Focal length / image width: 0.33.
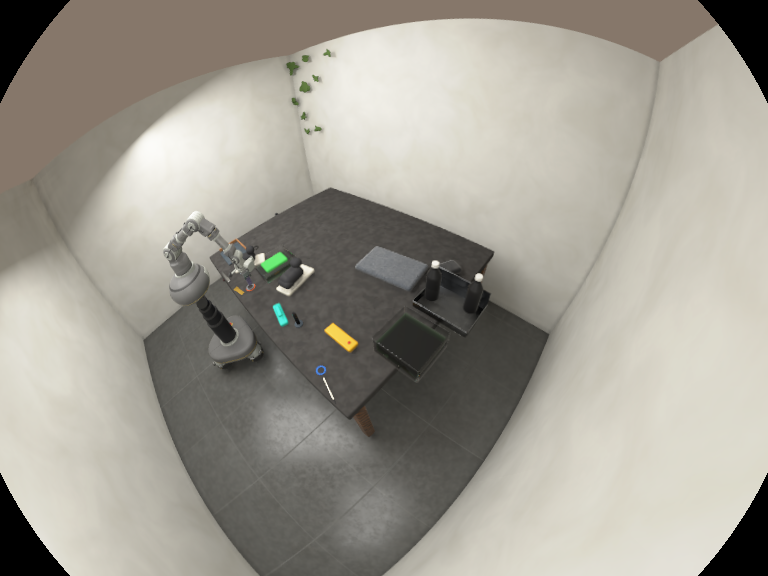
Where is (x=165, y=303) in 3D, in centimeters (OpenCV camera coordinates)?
(-268.1, 19.0, 234.7)

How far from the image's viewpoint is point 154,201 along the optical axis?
5.901 ft

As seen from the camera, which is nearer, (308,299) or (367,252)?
(308,299)

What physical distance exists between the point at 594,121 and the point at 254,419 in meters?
3.15

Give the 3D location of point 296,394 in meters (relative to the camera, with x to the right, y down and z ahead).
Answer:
(-0.701, 0.854, 1.857)

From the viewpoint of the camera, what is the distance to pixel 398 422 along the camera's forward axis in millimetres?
1687

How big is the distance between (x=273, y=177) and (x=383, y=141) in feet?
5.16

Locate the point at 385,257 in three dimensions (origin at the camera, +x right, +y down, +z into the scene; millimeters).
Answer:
(10, -204, 1709)

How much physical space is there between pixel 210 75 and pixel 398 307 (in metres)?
2.94

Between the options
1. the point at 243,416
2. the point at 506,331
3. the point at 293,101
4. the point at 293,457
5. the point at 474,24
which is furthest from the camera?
the point at 293,101

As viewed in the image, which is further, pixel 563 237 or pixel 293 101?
pixel 293 101

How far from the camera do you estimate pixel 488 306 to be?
2.38 m

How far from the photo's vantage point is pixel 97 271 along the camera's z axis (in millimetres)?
1474

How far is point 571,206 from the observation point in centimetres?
136.2

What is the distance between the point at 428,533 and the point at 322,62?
13.297 feet

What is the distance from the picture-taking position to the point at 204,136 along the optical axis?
190.5 centimetres

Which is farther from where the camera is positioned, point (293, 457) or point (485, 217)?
point (485, 217)

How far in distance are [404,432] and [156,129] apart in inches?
137.74

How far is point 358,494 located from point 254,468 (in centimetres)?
79.9

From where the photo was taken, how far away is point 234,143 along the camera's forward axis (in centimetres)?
222.0

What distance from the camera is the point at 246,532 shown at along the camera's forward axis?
1035mm

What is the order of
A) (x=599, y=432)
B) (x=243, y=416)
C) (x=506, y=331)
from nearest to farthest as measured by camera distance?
(x=599, y=432) < (x=243, y=416) < (x=506, y=331)

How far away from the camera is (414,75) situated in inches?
58.99
